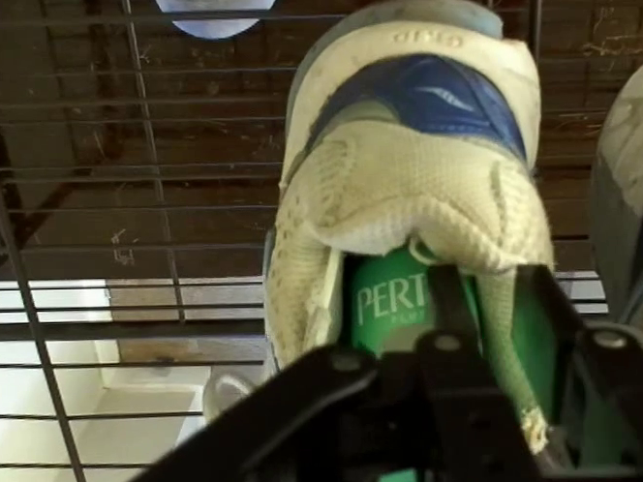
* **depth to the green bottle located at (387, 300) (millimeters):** 178
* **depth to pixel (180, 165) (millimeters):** 624
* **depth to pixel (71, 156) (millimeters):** 644
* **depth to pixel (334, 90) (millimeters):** 231
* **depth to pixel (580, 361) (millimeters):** 125
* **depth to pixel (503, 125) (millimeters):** 205
